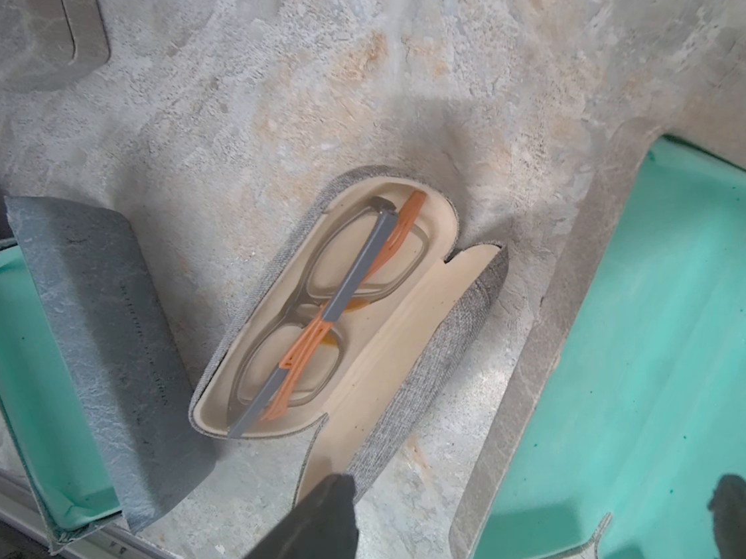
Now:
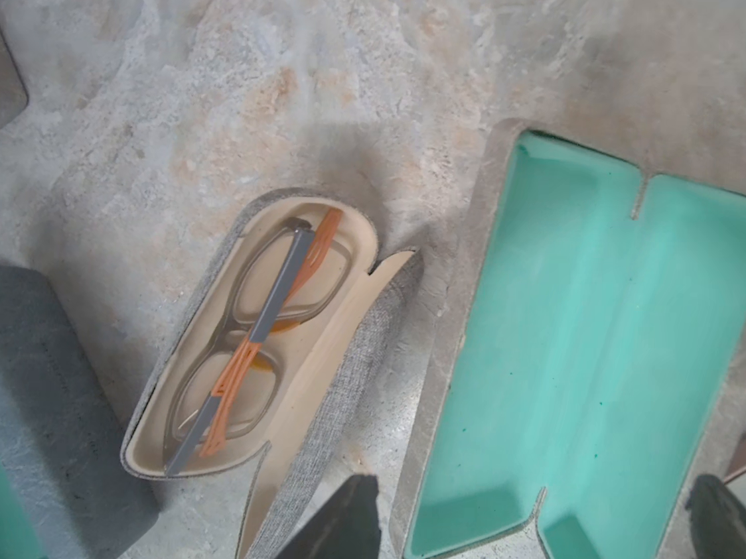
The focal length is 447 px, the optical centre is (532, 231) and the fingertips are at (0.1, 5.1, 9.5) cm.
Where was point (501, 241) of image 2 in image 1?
[609, 256]
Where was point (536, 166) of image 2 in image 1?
[660, 175]
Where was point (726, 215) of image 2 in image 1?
out of view
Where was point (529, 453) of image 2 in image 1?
[597, 475]
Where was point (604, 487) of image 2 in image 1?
[678, 525]
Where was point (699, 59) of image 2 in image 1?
out of view
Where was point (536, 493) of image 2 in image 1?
[600, 518]
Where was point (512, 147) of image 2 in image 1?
[644, 153]
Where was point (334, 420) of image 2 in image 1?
[403, 418]
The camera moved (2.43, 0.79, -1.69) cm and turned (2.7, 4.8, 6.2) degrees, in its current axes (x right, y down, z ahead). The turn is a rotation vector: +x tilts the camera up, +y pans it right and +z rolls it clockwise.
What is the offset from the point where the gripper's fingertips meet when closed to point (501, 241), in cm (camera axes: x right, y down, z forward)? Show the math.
In image 1: (609, 256)
Lens distortion: small
Corrected for the turn = (609, 256) rotated by (-2.7, -4.8, -6.2) degrees = (575, 270)
Disparity in x = 575 − 501 = 74 px
Pixels from centre = 575 − 532 = 43 px
Depth = (focal length × move right − pixels from centre × move ahead) ÷ disparity = (447 × 2.43 − 43 × (-1.69)) ÷ 74 = (1086.21 − (-72.67)) ÷ 74 = 1158.88 ÷ 74 = 15.7 cm
Right of the camera = (x − centre x) × depth ÷ focal length = (501 − 532) × 15.7 ÷ 447 = -1.1 cm
Down from the camera = (y − centre y) × depth ÷ focal length = (241 − 231) × 15.7 ÷ 447 = 0.4 cm
From the fingertips = (right, down, depth) − fingertips = (-1.1, 0.4, 15.7) − (0.1, 5.1, 9.5) = (-1.2, -4.7, 6.2) cm
If I closed now, would that point be between the fingertips? no
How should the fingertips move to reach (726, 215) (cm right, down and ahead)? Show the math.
In image 1: out of view, so can't triangulate
Depth by eye ≈ 14.0 cm
Right of the camera = (x − centre x) × depth ÷ focal length = (726 − 532) × 14.0 ÷ 447 = 6.1 cm
Down from the camera = (y − centre y) × depth ÷ focal length = (215 − 231) × 14.0 ÷ 447 = -0.5 cm
From the fingertips = (right, down, depth) − fingertips = (6.1, -0.5, 14.0) − (0.1, 5.1, 9.5) = (6.0, -5.6, 4.5) cm
If I closed now, would that point be between the fingertips? no
